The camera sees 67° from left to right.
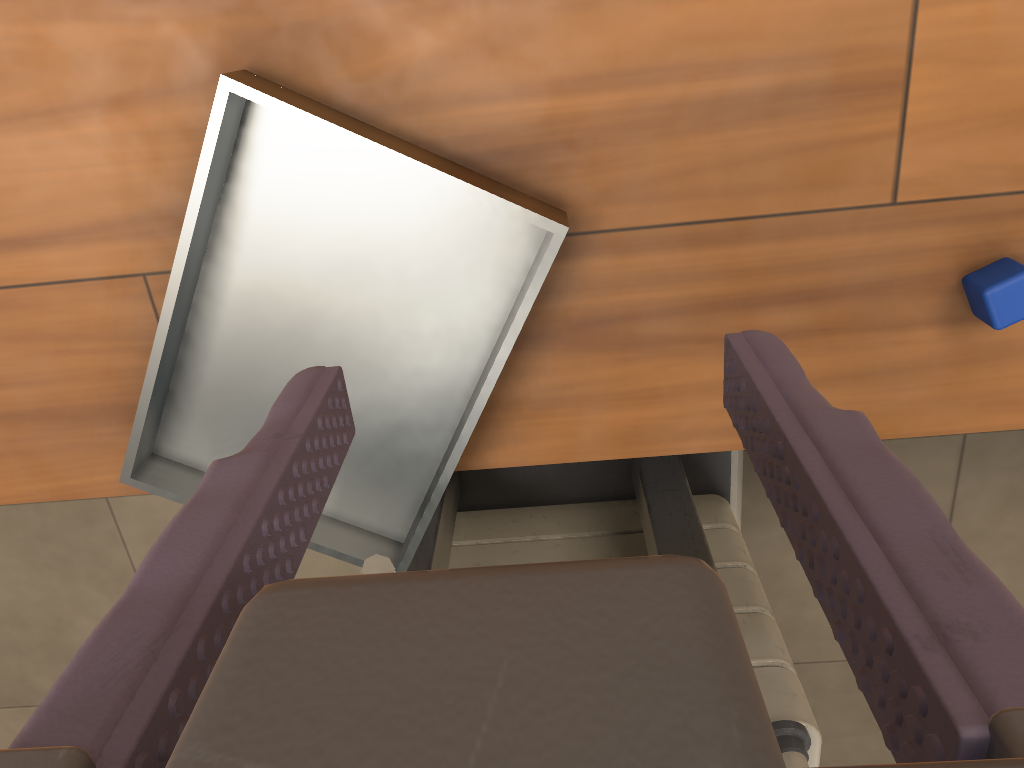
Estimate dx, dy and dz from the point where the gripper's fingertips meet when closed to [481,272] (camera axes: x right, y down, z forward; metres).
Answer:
(-0.020, -0.055, 0.216)

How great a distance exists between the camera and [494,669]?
0.138 ft

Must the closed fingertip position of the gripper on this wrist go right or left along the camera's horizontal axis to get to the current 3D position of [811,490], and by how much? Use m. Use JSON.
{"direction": "right", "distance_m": 0.038}

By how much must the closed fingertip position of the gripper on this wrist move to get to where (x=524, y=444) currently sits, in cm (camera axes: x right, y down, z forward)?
(0.2, 3.4, 26.2)

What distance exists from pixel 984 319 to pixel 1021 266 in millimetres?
29

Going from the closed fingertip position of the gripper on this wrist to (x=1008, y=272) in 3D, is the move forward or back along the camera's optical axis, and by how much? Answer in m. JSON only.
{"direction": "forward", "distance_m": 0.196}

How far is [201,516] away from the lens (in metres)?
0.12

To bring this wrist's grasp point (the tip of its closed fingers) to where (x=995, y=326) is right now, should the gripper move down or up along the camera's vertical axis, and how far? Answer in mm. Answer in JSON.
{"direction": "up", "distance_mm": 27}

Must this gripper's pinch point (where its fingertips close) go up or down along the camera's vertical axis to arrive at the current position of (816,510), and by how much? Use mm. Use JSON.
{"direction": "down", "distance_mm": 18}

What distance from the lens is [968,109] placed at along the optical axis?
0.35 metres

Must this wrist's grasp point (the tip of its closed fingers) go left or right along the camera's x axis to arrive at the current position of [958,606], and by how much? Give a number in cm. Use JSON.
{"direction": "right", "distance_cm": 4.4}

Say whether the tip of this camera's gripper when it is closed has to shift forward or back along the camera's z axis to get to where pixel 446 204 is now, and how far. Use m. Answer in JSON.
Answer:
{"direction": "forward", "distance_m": 0.202}

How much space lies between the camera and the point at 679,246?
0.38 meters

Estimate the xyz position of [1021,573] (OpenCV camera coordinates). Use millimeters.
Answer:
(933, 347, 1423)

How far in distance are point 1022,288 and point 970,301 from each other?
0.083ft

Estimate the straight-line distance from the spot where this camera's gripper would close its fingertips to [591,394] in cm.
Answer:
25.1

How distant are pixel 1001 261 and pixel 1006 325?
0.03 metres

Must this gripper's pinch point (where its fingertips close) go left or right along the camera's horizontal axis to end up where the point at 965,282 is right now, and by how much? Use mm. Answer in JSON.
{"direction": "right", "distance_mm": 216}

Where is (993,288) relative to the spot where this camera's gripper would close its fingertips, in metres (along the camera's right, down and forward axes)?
(0.220, -0.045, 0.193)

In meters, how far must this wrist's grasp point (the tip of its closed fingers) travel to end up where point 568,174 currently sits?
0.22
